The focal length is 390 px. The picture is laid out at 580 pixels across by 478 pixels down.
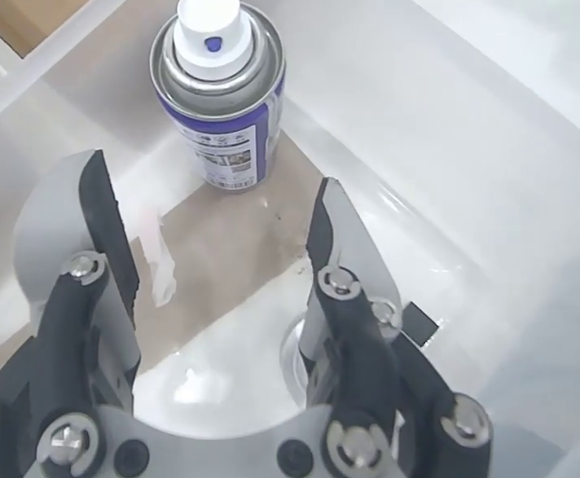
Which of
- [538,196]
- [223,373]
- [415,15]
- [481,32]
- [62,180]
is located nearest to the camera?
[62,180]

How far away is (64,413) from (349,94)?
0.17 m

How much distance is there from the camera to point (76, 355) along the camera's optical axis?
7.2 centimetres

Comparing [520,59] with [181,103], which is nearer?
[181,103]

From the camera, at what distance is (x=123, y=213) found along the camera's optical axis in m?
0.20

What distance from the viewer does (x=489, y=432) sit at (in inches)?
3.25

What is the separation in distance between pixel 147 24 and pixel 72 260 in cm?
9.5

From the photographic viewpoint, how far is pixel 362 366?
8.2 centimetres

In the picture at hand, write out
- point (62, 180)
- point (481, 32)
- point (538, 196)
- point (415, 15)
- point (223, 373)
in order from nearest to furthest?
point (62, 180) < point (415, 15) < point (538, 196) < point (223, 373) < point (481, 32)

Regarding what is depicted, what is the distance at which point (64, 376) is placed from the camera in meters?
0.07

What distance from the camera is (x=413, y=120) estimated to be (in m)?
0.17

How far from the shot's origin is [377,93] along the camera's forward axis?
0.545 feet

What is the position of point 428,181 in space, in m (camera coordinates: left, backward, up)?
(-0.066, -0.203, 0.029)

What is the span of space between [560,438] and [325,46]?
0.493ft

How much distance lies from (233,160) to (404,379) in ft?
0.32

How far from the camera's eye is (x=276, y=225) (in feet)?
0.68

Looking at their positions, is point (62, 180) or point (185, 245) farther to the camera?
point (185, 245)

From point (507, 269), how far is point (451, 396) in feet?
0.48

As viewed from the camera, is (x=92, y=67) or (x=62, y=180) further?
(x=92, y=67)

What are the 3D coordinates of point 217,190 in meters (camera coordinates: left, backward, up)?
(0.038, -0.205, 0.025)

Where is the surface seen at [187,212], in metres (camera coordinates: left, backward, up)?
(0.053, -0.203, 0.013)

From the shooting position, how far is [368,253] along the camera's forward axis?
111mm

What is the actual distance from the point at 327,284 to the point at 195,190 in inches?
4.98
